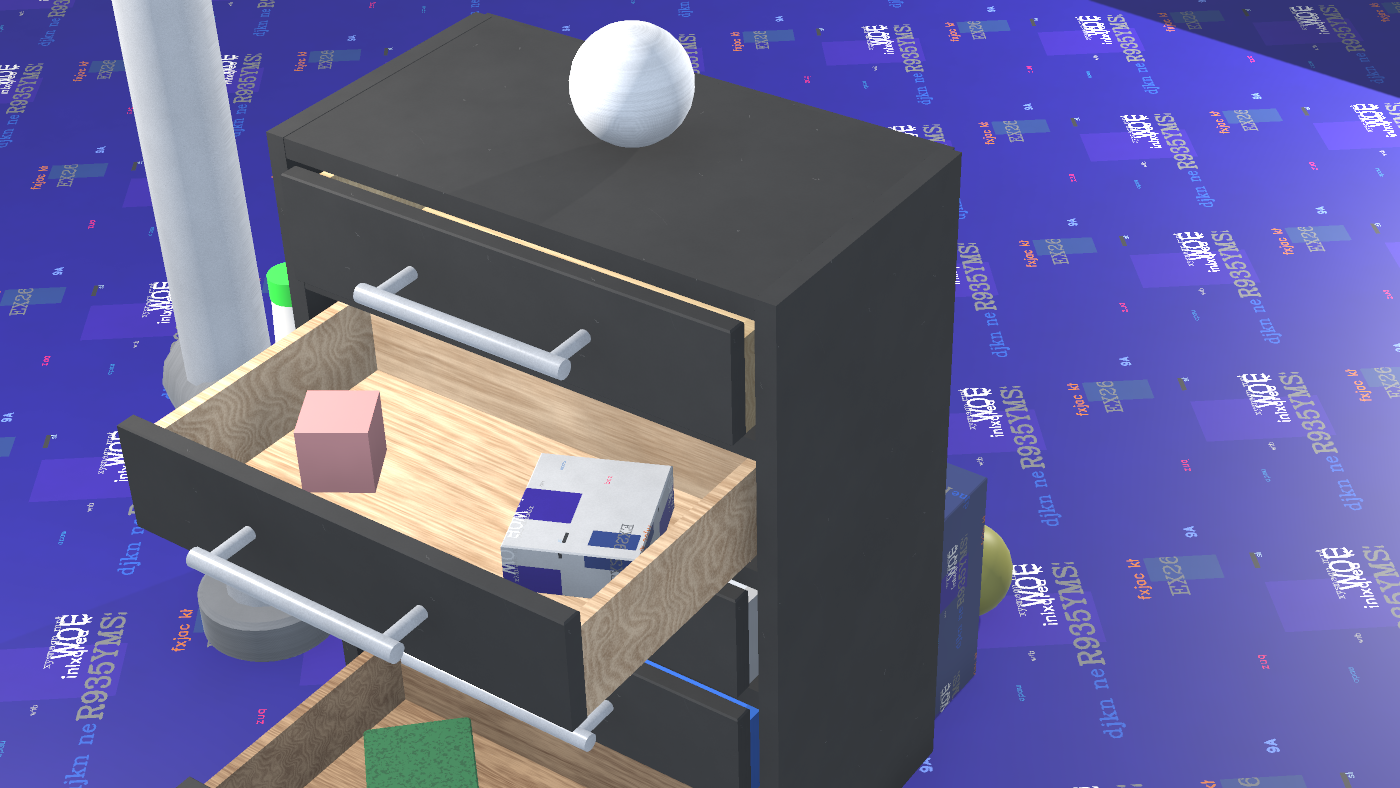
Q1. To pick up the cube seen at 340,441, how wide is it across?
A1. approximately 5.0 cm

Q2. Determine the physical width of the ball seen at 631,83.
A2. approximately 6.5 cm

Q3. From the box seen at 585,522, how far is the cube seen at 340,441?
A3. approximately 15.1 cm

